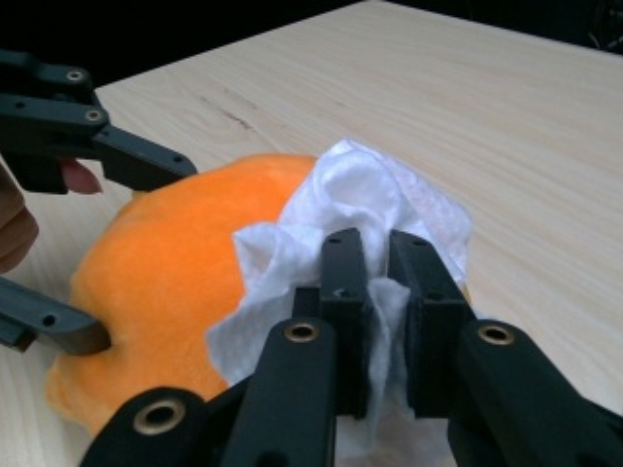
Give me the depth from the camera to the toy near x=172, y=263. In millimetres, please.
The depth is 118 mm.
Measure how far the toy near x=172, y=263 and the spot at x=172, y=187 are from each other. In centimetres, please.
4.2 cm
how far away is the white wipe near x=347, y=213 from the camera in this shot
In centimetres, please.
Roughly 10.4 cm.
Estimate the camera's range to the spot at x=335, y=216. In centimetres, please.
Its depth is about 10.5 cm.
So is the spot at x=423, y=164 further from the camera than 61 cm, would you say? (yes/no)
No
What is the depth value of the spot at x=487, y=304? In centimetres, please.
Depth: 20.7 cm.
